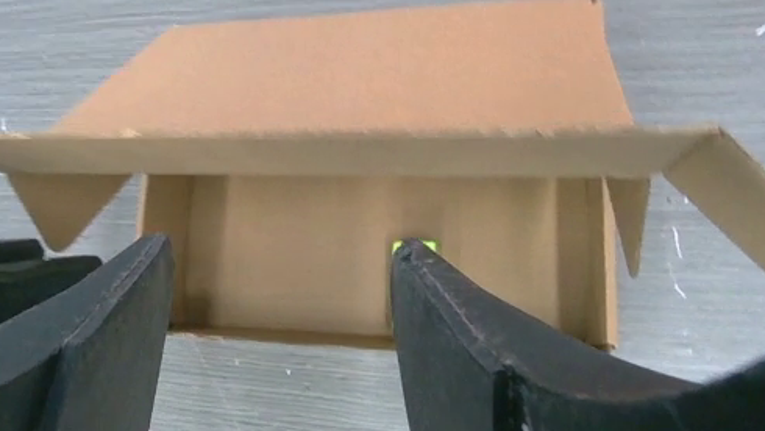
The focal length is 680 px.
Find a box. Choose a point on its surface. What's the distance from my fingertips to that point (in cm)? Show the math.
Where the fingertips would meet: pixel (276, 253), depth ~ 14.9 cm
Box: pixel (423, 146), depth ~ 20.0 cm
Forward = object depth - fingertip depth = 20.0 - 14.9 = 5.1 cm
Right of the fingertips ~ 4.3 cm
Down from the fingertips ~ -2.5 cm
Straight-line distance = sqrt(forward**2 + right**2 + down**2) = sqrt(5.1**2 + 4.3**2 + (-2.5)**2) = 7.1 cm
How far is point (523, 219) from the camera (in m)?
0.396
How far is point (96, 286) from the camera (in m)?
0.112
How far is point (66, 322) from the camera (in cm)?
9.5
